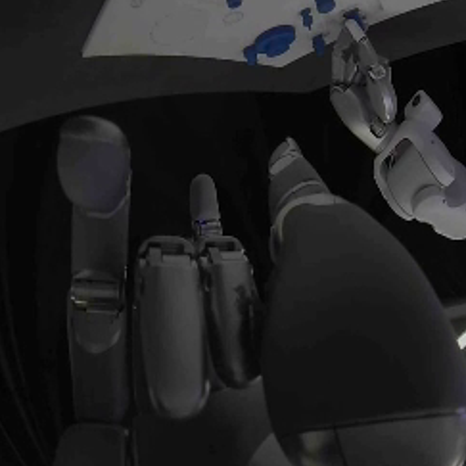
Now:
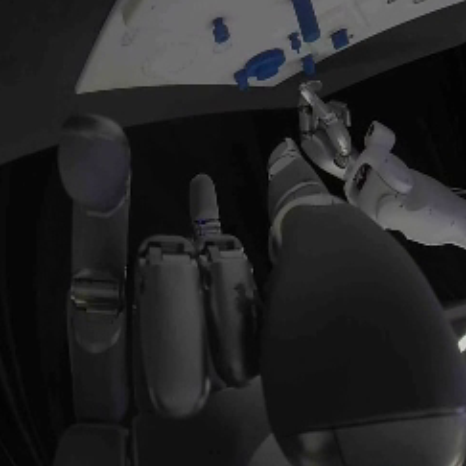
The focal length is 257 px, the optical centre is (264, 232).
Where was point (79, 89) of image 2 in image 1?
[86, 52]
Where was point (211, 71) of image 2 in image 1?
[221, 44]
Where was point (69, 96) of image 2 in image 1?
[76, 60]
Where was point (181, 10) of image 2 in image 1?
out of view
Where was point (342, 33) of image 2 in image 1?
[354, 13]
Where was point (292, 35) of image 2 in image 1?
[304, 11]
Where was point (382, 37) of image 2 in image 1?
[394, 23]
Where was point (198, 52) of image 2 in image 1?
[209, 21]
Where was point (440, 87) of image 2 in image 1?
[448, 82]
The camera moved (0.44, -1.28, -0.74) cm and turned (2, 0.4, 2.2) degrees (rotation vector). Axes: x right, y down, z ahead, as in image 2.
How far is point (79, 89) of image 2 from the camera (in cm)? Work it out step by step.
Match in image 1: (86, 52)
Lens distortion: too large to triangulate
Depth ≈ 20.7 cm
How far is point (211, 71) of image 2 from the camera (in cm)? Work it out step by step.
Match in image 1: (221, 44)
Lens distortion: too large to triangulate
Depth ≈ 32.3 cm
